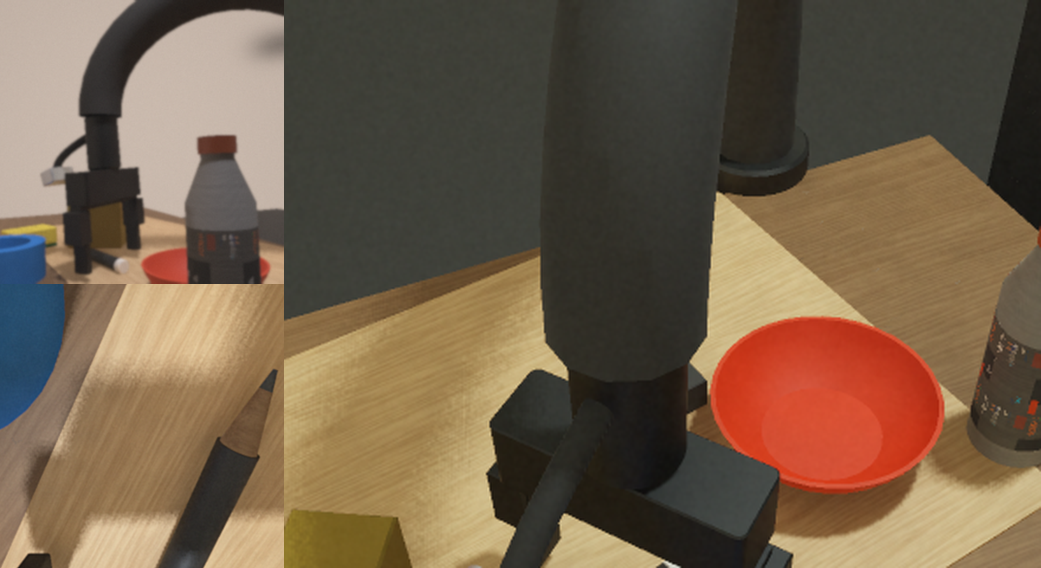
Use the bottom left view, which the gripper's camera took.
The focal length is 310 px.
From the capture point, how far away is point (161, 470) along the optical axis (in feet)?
0.42

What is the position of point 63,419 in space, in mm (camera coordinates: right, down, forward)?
(-31, -2, 129)

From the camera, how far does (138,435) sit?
12.6cm

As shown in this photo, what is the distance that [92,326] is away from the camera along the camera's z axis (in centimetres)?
11.9

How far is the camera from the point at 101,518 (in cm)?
13.8

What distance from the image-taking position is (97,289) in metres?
0.12

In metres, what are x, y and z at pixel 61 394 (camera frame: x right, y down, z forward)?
(-0.031, -0.012, 0.127)

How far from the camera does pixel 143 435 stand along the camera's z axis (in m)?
0.13

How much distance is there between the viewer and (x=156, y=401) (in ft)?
0.40

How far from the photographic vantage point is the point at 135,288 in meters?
0.11

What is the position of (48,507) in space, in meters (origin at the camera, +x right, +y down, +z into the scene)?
(-0.040, 0.036, 0.138)

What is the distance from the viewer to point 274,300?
0.11 meters
